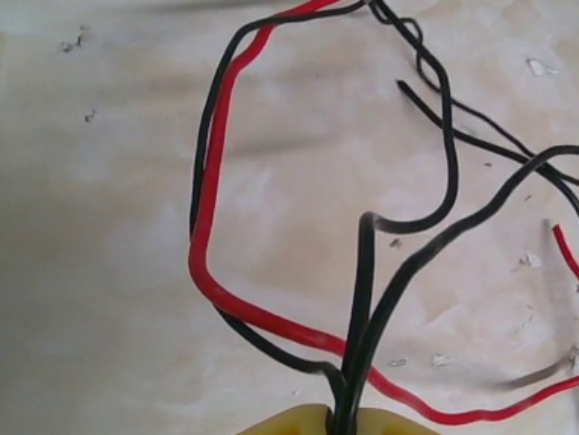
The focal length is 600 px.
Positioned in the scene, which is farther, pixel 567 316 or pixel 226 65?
pixel 567 316

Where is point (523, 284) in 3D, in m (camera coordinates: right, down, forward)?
(0.083, 0.024, 0.206)

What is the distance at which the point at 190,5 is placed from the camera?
180mm

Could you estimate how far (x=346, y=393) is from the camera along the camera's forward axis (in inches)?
3.11

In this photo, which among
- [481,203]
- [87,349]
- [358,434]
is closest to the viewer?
[358,434]

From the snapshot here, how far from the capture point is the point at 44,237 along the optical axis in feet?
0.503

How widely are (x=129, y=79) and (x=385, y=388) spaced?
116 millimetres

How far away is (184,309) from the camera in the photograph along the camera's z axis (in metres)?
0.162

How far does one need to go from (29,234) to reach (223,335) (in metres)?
0.055

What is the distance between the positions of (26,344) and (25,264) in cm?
1.9

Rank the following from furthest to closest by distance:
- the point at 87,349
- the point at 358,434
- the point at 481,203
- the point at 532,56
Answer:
the point at 532,56
the point at 481,203
the point at 87,349
the point at 358,434

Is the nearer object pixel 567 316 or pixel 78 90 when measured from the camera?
pixel 78 90

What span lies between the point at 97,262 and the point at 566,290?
6.37 inches

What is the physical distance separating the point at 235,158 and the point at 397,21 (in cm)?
8.1

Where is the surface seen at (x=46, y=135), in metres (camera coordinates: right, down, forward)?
(-0.062, -0.021, 0.158)

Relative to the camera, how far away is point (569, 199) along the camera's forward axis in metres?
0.222

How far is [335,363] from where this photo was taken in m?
0.174

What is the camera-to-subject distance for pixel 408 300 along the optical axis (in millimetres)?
187

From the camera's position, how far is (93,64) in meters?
0.166

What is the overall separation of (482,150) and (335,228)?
0.067 meters

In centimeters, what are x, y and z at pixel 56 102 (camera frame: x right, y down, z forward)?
(-6.0, -3.0, 16.1)

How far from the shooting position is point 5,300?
0.147m

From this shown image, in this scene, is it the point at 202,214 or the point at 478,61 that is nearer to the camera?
the point at 202,214
